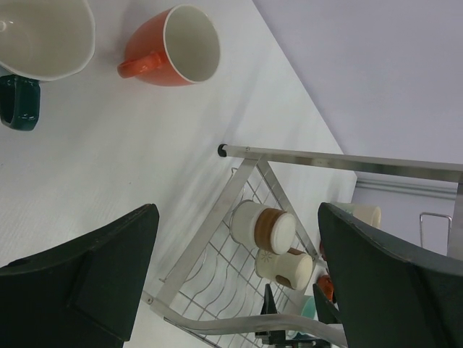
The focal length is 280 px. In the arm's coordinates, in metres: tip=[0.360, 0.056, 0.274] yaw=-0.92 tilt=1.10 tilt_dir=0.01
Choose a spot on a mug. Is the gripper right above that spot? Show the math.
Mug: pixel (174, 50)
Spot straight below the gripper: (66, 181)
Offset right in the image ≈ 0.120 m
Offset up in the image ≈ 0.164 m
Image right, in the arm's axes = (cos(yaw), sin(yaw)) = (cos(-0.92), sin(-0.92)) = (0.606, -0.796)
Image up, in the arm's axes = (-sin(yaw), cos(yaw)) = (0.796, 0.606)
Move = offset right × image right + offset up × image up = 0.120 × (0.606, -0.796) + 0.164 × (0.796, 0.606) = (0.203, 0.004) m
Target = tip + move = (0.360, 0.056) + (0.203, 0.004) = (0.563, 0.060) m
Length of the move = √(0.203² + 0.004²) = 0.203 m
Lined up (within 0.02 m)? 0.203 ≥ 0.02, so no
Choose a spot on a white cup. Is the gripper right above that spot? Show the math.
White cup: pixel (290, 268)
Spot straight below the gripper: (66, 181)
Offset right in the image ≈ 0.307 m
Offset up in the image ≈ -0.167 m
Image right, in the arm's axes = (cos(yaw), sin(yaw)) = (cos(-0.92), sin(-0.92)) = (0.606, -0.796)
Image up, in the arm's axes = (-sin(yaw), cos(yaw)) = (0.796, 0.606)
Move = offset right × image right + offset up × image up = 0.307 × (0.606, -0.796) + (-0.167) × (0.796, 0.606) = (0.053, -0.346) m
Target = tip + move = (0.360, 0.056) + (0.053, -0.346) = (0.413, -0.290) m
Length of the move = √(0.053² + (-0.346)²) = 0.350 m
Lined up (within 0.02 m)? 0.350 ≥ 0.02, so no
